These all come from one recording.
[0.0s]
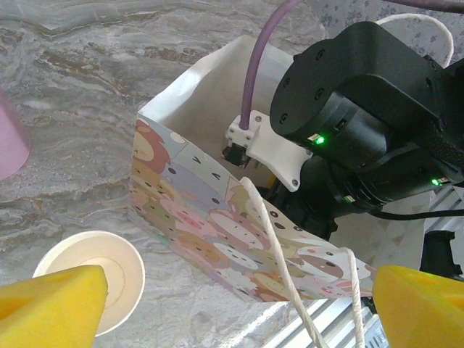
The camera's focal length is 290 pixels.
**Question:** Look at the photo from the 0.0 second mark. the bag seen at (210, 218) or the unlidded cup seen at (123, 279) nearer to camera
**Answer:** the bag

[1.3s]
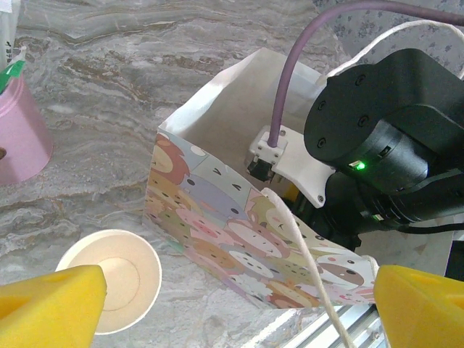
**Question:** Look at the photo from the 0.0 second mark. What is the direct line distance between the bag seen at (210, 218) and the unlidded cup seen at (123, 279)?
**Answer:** about 0.184m

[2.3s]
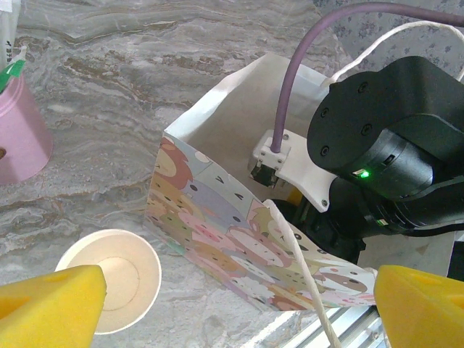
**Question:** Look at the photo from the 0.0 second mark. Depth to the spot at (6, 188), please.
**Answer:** about 0.351m

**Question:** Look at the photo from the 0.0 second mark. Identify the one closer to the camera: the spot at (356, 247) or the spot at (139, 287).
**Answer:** the spot at (139, 287)

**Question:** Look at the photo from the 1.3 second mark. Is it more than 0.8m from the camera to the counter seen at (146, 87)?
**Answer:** no

